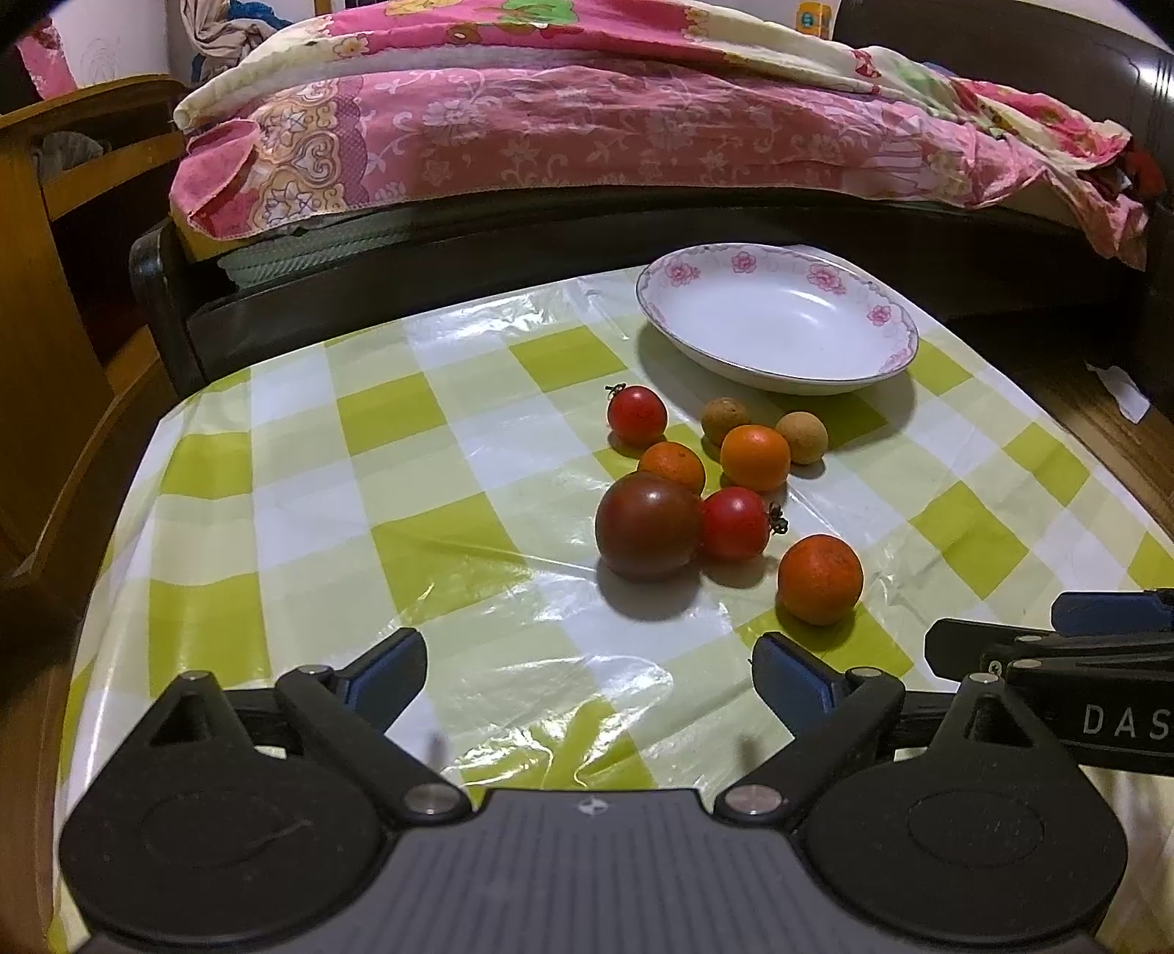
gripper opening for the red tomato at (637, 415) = 3.0 centimeters
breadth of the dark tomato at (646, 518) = 3.9 centimeters
